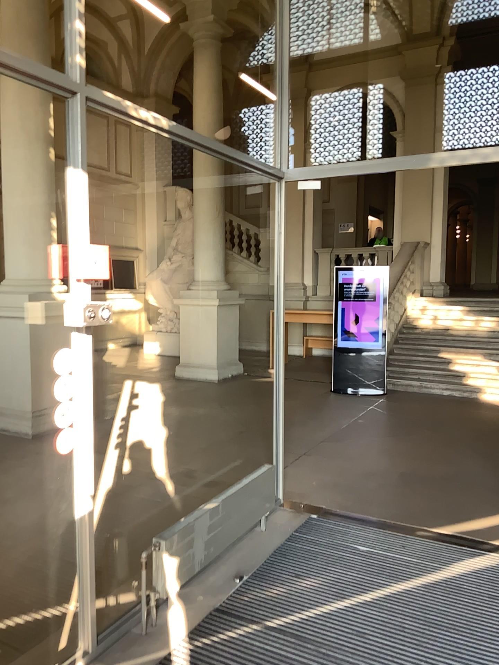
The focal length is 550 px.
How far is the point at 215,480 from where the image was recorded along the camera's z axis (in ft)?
14.5

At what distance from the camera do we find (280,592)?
281cm

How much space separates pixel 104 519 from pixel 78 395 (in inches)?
69.1

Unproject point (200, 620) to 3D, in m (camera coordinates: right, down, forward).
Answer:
(-0.23, 1.38, 2.58)

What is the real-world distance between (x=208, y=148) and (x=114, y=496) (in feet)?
8.13

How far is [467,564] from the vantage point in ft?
10.2

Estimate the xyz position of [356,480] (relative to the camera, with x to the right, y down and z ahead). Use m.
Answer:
(0.86, 1.24, 4.40)

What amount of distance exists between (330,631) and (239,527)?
85cm

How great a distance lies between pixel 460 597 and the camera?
2.77 meters

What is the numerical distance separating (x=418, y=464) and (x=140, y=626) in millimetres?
2985

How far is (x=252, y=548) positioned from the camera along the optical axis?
3238 mm

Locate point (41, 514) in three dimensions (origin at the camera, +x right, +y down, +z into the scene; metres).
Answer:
(-1.38, 1.26, 3.69)

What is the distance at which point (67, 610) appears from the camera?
245cm

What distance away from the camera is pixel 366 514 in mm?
3758

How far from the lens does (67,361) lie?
2.15 m

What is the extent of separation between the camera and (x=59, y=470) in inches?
177
